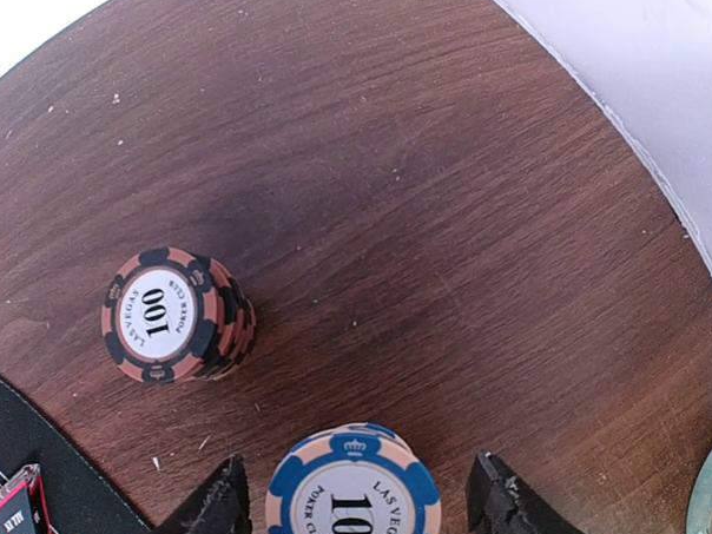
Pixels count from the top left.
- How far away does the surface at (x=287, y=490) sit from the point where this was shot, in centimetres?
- 7.9 cm
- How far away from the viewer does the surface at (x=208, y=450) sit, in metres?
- 0.129 m
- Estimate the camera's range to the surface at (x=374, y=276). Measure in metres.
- 0.144 m
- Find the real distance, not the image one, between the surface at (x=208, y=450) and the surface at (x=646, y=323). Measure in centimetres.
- 17.8 cm
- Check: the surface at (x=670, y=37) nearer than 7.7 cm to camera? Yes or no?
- no
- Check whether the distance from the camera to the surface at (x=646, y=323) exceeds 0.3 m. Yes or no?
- no
